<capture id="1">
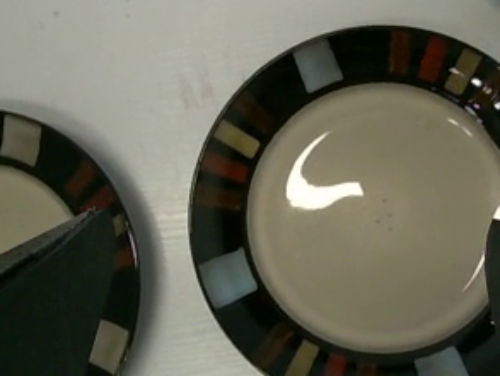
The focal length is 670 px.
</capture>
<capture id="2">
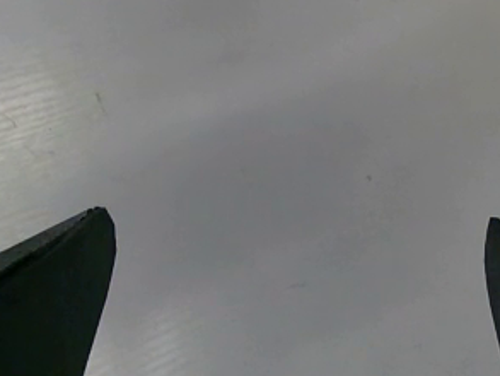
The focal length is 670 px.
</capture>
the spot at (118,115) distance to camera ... 372 millimeters.
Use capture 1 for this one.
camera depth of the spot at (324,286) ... 396 millimeters.
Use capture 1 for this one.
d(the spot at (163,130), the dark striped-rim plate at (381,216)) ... 148 millimeters.
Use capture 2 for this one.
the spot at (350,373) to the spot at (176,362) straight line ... 106 millimeters.
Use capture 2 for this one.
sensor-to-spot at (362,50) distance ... 399 millimeters.
